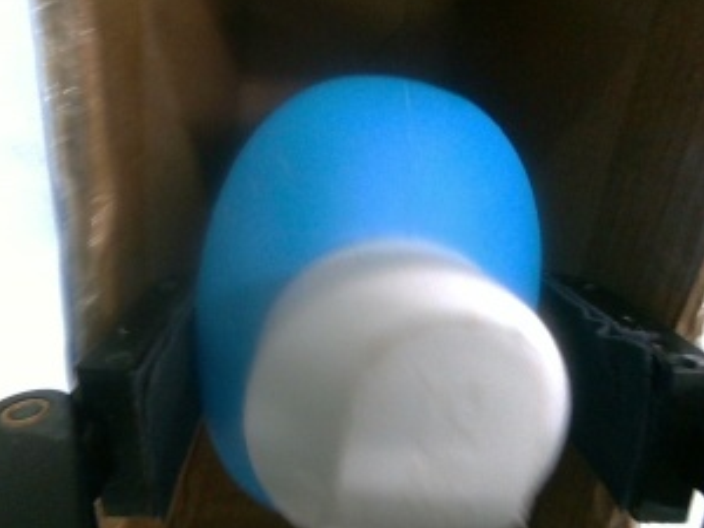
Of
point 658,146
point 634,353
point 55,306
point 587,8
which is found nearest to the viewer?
point 634,353

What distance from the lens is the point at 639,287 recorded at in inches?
3.15

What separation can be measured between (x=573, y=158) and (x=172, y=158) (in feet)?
0.300

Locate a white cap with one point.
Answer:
[404,393]

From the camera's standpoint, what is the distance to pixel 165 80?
0.105 metres

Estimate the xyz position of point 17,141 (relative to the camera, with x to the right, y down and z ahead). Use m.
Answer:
(-0.154, -0.056, 0.224)

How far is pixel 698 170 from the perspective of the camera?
0.271ft

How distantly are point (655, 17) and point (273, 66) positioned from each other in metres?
0.160

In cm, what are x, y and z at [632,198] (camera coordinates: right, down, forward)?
(5.2, -1.2, 9.8)

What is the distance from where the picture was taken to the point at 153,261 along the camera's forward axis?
0.087m

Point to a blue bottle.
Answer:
[376, 256]

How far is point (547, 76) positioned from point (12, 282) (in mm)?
253

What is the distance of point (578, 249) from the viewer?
0.106 meters

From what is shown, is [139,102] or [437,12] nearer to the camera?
[139,102]

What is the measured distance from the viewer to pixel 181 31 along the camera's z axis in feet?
0.385

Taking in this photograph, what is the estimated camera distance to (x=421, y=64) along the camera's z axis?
224 mm

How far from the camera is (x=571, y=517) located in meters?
0.107

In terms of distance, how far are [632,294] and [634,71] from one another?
0.046m

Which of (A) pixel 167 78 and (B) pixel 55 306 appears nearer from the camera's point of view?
(A) pixel 167 78
